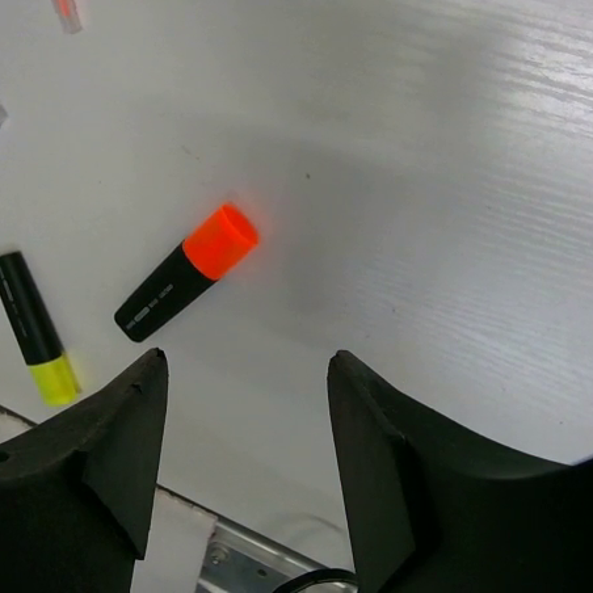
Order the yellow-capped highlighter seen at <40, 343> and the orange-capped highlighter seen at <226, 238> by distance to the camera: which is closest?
The orange-capped highlighter
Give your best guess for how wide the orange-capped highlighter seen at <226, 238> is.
2.6 cm
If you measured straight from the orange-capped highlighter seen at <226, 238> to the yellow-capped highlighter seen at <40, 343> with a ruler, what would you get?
15.8 cm
